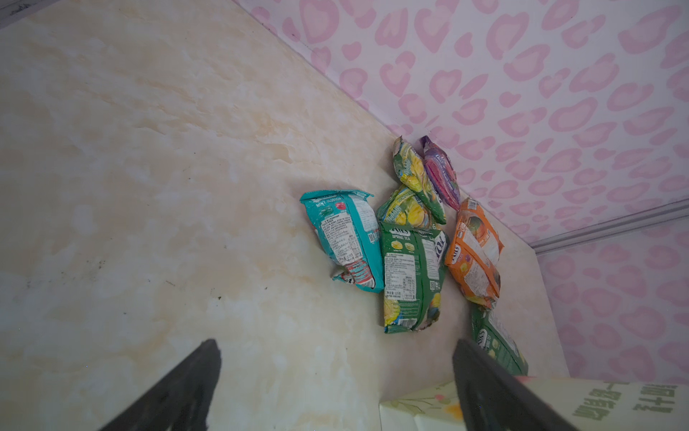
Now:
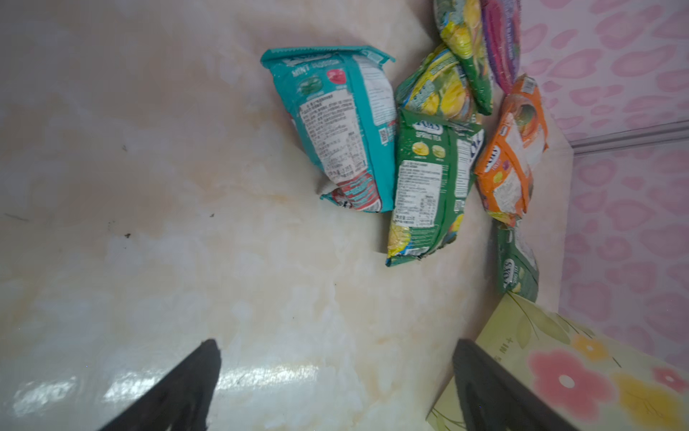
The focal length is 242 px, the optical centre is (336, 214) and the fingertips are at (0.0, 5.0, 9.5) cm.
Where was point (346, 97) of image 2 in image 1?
[346, 216]
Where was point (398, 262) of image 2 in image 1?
[393, 329]
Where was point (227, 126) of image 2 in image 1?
[278, 234]
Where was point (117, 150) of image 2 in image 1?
[221, 247]
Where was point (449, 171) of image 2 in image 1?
[420, 260]
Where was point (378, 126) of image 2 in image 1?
[367, 232]
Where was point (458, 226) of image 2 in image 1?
[438, 303]
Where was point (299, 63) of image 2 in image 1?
[320, 200]
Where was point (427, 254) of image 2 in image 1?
[418, 328]
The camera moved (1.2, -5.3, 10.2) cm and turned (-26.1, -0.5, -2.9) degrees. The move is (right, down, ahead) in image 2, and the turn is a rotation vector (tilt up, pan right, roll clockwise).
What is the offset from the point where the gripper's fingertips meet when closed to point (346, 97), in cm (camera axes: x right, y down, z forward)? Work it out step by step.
In image 1: (346, 216)
Lens distortion: small
With the camera's turn undone = (346, 216) rotated by (26.1, 0.5, 2.9) degrees = (352, 99)
Parallax in x = 352 − 346 = 6 px, too small to triangulate
Estimated depth ≈ 18.6 cm
Right of the camera ≈ 0.7 cm
Down from the camera ≈ -8.4 cm
Offset = (right, down, depth) − fingertips = (0.7, -8.4, 18.6) − (0.0, 5.0, 9.5) = (0.7, -13.4, 9.1) cm
If I closed now, would that point be between the fingertips? no
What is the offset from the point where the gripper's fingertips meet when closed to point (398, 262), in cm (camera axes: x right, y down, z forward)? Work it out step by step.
In image 1: (393, 329)
Lens distortion: small, but non-square pixels can throw off triangulation
Estimated depth ≈ 24.4 cm
Right of the camera ≈ 6.2 cm
Down from the camera ≈ 4.5 cm
Offset = (right, down, depth) − fingertips = (6.2, 4.5, 24.4) − (0.0, 5.0, 9.5) = (6.2, -0.5, 14.9) cm
If I closed now, would that point be between the fingertips? no
